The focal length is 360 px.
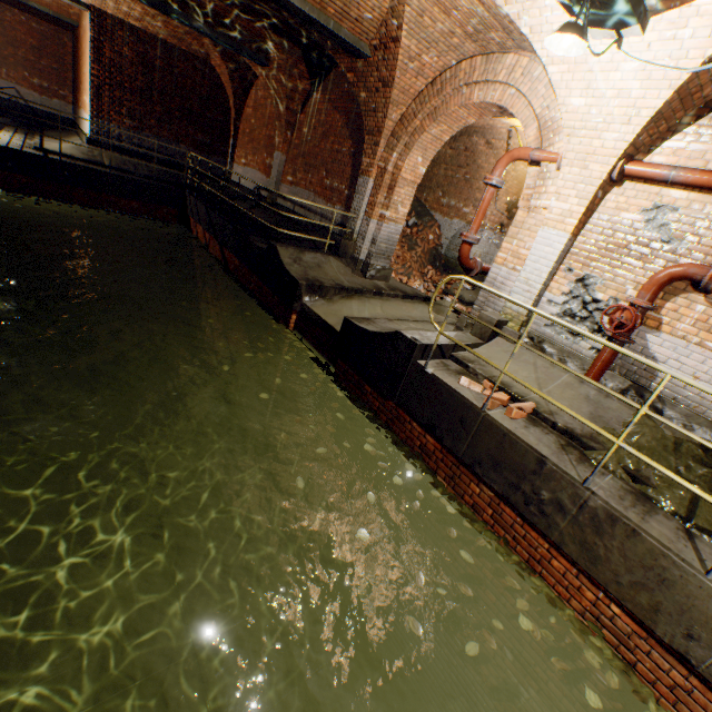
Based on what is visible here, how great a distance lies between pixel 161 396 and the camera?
1034cm

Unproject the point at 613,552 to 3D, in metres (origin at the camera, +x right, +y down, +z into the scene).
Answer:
(2.36, 1.80, 3.27)

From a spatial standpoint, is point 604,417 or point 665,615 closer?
point 665,615

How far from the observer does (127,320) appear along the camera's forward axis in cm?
1315

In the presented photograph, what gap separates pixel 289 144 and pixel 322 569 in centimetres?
1229

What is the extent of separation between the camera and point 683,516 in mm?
3447

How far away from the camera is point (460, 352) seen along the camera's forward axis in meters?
5.68

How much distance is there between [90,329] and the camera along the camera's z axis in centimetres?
1223

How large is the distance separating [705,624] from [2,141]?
57.4ft

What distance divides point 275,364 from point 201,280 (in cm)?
585

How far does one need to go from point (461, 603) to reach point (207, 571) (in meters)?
4.60

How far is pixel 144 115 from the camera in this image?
13.1m

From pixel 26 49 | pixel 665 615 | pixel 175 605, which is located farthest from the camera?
pixel 26 49

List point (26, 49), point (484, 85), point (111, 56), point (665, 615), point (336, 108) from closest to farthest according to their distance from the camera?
point (665, 615) < point (484, 85) < point (336, 108) < point (111, 56) < point (26, 49)

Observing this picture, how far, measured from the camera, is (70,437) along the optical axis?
846cm

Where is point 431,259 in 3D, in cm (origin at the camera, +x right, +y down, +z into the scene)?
(275, -353, 1305)

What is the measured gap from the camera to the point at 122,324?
42.7ft

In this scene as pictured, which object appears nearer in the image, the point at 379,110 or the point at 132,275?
the point at 379,110

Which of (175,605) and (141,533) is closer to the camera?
(175,605)

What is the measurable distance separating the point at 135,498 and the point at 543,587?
7.66m

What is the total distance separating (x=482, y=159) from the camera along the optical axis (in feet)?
37.6

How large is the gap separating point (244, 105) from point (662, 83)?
14773 mm

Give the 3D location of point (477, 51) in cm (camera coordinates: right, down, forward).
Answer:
(223, -557, 652)
